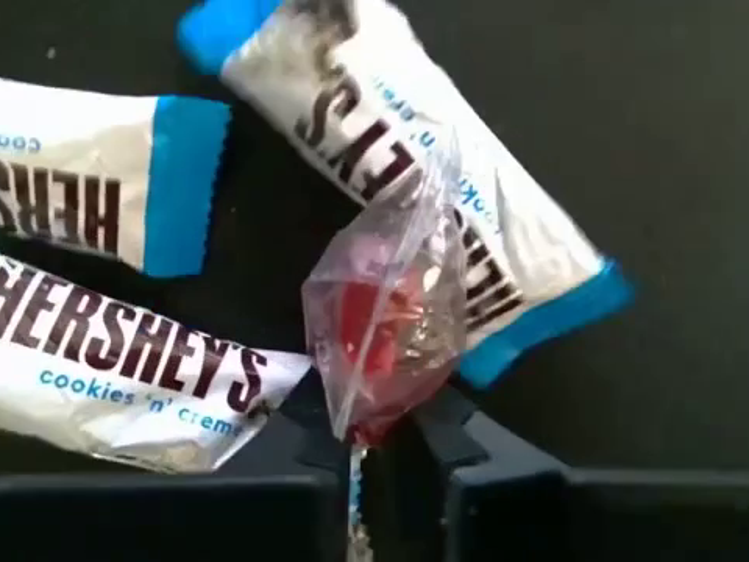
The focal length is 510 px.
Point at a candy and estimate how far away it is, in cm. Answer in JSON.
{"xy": [21, 356], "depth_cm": 8.7}
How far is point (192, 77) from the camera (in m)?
0.097
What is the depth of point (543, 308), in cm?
8.7
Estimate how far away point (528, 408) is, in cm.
10.9
